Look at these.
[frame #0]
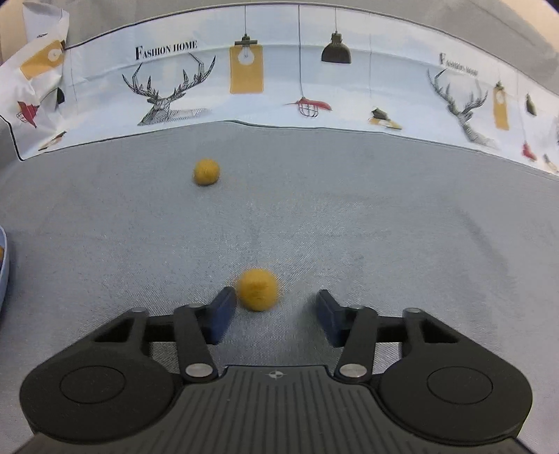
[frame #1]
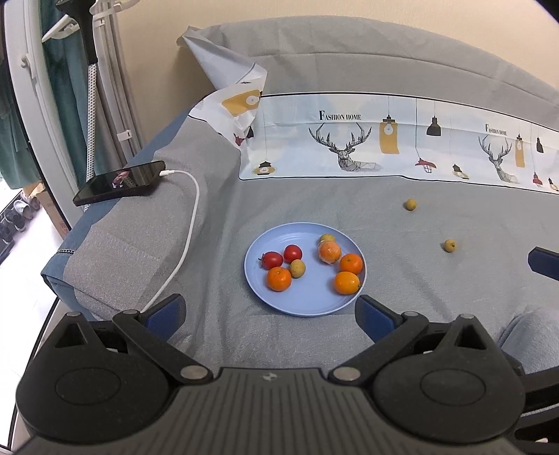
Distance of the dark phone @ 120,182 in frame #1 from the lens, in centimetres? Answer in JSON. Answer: {"estimate_cm": 33.8}
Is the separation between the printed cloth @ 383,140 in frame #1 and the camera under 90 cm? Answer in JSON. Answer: {"estimate": true}
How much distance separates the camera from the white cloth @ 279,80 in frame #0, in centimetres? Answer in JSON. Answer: {"estimate_cm": 41.8}
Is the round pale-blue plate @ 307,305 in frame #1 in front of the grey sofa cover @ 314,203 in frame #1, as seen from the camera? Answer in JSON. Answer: {"estimate": true}
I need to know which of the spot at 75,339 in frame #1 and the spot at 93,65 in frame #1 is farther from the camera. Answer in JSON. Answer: {"estimate": "spot at 93,65 in frame #1"}
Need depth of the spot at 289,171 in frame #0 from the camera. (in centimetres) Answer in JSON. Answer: {"estimate_cm": 26.1}
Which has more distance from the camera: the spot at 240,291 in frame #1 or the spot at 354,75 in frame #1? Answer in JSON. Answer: {"estimate": "spot at 354,75 in frame #1"}
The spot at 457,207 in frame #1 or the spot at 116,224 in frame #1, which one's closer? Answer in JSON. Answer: {"estimate": "spot at 116,224 in frame #1"}
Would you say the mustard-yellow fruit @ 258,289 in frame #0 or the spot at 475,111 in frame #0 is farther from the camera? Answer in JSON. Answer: {"estimate": "spot at 475,111 in frame #0"}
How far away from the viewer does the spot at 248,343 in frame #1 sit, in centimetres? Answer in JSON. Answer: {"estimate_cm": 33.5}
